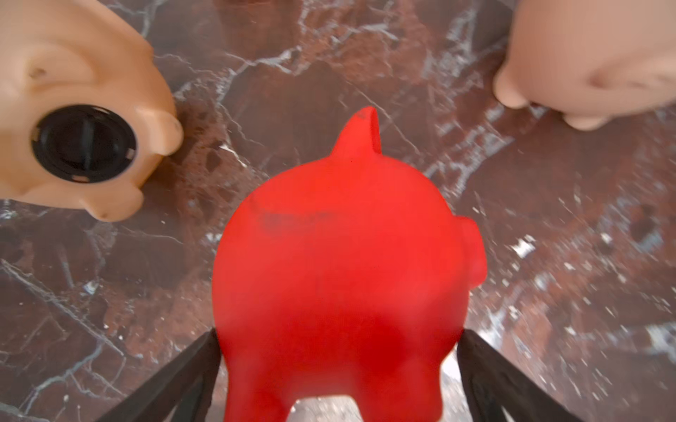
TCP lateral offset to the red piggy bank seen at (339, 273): right by 0.1 centimeters
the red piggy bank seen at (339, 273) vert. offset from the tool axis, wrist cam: up by 3.2 centimeters
